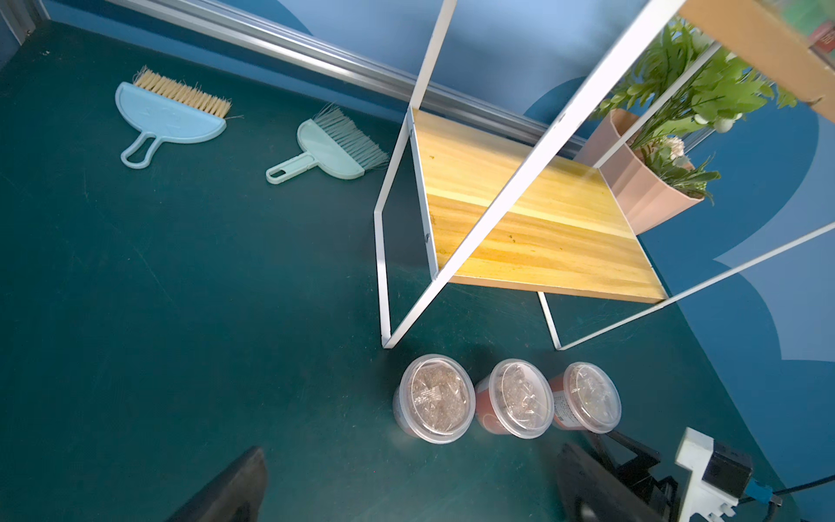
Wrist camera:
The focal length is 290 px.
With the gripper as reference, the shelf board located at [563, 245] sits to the right.
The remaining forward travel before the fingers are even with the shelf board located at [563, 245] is 21.7 centimetres.
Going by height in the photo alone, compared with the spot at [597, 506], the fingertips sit higher.
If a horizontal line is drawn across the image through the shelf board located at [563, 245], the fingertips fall below it.
